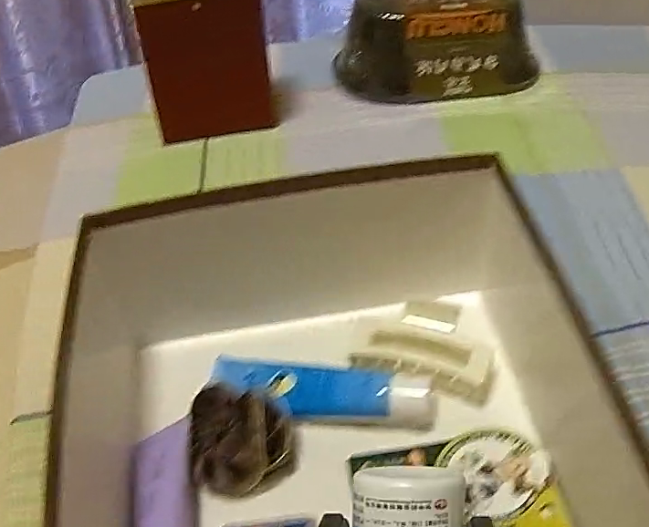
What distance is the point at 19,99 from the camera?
62.44 inches

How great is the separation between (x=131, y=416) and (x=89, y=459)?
9.8 centimetres

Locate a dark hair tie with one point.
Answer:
(240,439)

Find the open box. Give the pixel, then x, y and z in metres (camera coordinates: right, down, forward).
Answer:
(515, 217), at (0.104, -0.027, 0.364)

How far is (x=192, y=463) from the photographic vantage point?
36.6cm

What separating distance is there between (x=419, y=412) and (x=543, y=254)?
11.6 centimetres

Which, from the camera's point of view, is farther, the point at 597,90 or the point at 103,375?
the point at 597,90

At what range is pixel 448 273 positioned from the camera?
1.465ft

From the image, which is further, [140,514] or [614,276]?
[614,276]

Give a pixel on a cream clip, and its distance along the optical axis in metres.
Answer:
[427,354], 0.397 metres

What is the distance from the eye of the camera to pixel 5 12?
1427mm

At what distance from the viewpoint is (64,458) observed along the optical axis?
276 mm

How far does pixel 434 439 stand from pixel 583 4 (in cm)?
103.6

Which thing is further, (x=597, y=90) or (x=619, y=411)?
(x=597, y=90)

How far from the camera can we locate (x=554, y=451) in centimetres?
35.0

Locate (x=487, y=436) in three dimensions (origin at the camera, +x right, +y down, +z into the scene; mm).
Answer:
(95, 100, 379)

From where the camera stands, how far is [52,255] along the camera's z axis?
527mm

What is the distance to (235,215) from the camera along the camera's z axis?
15.41 inches

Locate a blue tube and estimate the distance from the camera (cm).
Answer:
(325, 387), 39.3 cm

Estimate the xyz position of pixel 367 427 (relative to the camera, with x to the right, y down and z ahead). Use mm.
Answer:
(25, 96, 393)

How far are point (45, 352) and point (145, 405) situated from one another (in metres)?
0.097
